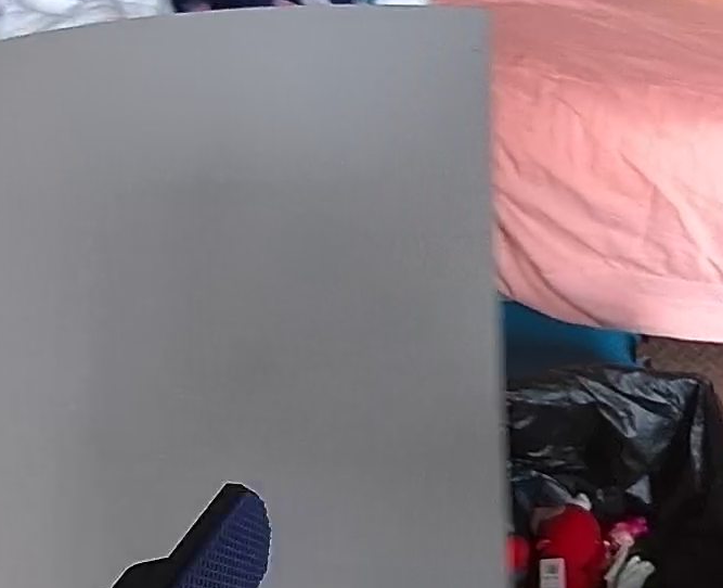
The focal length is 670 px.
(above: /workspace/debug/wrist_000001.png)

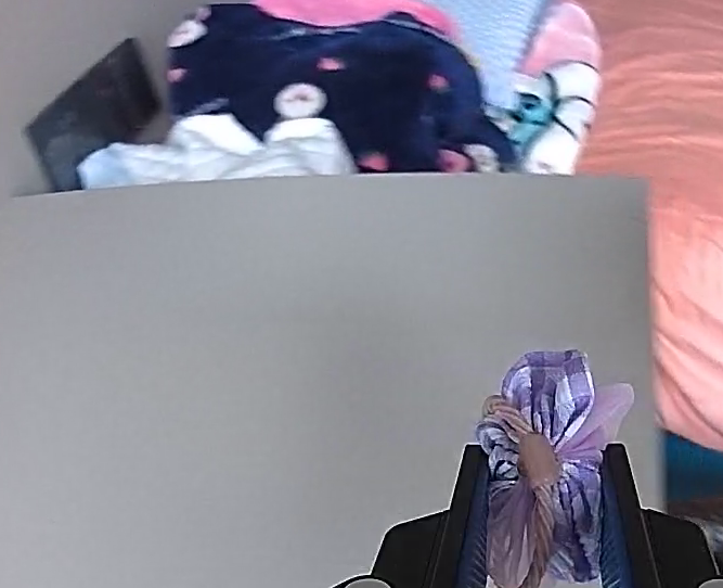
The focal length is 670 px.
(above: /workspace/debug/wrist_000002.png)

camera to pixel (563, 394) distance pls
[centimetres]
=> 11.0 cm.
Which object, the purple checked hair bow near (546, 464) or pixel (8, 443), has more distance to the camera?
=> Pixel (8, 443).
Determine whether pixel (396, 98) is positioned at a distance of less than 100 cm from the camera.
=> Yes.
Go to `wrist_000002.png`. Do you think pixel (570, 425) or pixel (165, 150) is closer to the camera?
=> Pixel (570, 425).
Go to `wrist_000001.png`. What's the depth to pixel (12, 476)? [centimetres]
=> 18.9 cm.
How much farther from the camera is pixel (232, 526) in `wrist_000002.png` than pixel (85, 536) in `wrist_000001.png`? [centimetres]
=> 7.2 cm.
